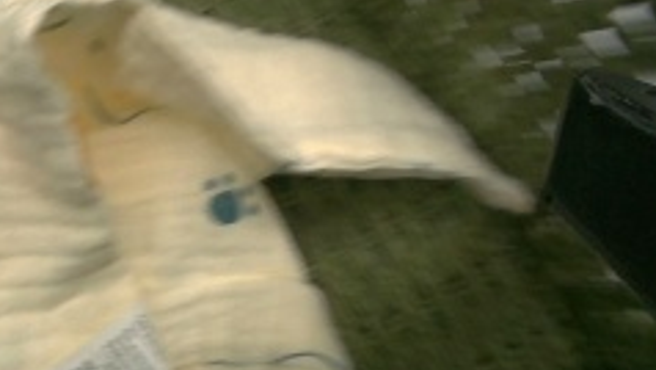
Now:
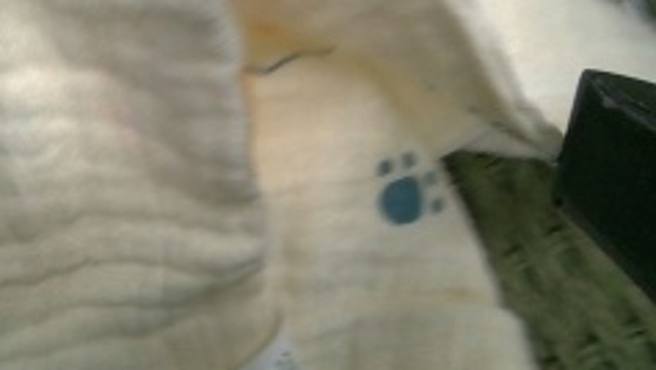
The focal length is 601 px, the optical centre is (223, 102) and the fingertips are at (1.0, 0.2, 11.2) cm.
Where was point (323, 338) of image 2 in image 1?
[178, 309]
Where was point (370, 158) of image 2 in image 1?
[198, 178]
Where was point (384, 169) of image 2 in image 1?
[209, 185]
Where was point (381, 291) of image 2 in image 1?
[216, 273]
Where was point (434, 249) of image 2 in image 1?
[252, 242]
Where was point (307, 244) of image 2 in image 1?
[158, 240]
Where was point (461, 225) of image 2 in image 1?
[273, 224]
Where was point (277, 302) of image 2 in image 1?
[142, 284]
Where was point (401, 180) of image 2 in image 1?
[222, 193]
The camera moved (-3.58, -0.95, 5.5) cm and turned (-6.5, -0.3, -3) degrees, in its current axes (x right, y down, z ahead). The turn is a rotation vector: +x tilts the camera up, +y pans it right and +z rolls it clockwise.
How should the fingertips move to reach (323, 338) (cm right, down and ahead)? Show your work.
In image 1: (178, 309)
Lens distortion: small
Without the rotation = (178, 309) rotated by (6.5, 0.3, 3) degrees = (174, 233)
Disparity in x = 174 - 323 = -149 px
Pixels from centre = 174 - 223 = -49 px
Depth = (focal length * move right - pixels from centre * move ahead) / disparity = (601 * (-3.58) - (-49) * 5.5) / (-149) = (-2151.58 - (-269.5)) / (-149) = -1882.08 / (-149) = 12.6 cm
Right of the camera = (x - centre x) * depth / focal length = (323 - 223) * 12.6 / 601 = 2.1 cm
Down from the camera = (y - centre y) * depth / focal length = (338 - 102) * 12.6 / 601 = 4.9 cm
From the fingertips = (right, down, depth) - fingertips = (2.1, 4.9, 12.6) - (1.0, 0.2, 11.2) = (1.1, 4.7, 1.4) cm
Between the fingers? no
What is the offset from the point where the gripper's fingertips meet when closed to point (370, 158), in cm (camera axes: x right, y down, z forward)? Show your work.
In image 1: (198, 178)
Lens distortion: small
Without the rotation = (198, 178) rotated by (6.5, 0.3, 3) degrees = (199, 108)
Disparity in x = 199 - 370 = -171 px
Pixels from centre = 199 - 223 = -24 px
Depth = (focal length * move right - pixels from centre * move ahead) / disparity = (601 * (-3.58) - (-24) * 5.5) / (-171) = (-2151.58 - (-132)) / (-171) = -2019.58 / (-171) = 11.8 cm
Right of the camera = (x - centre x) * depth / focal length = (370 - 223) * 11.8 / 601 = 2.9 cm
Down from the camera = (y - centre y) * depth / focal length = (158 - 102) * 11.8 / 601 = 1.1 cm
From the fingertips = (right, down, depth) - fingertips = (2.9, 1.1, 11.8) - (1.0, 0.2, 11.2) = (1.9, 0.9, 0.6) cm
Between the fingers? maybe
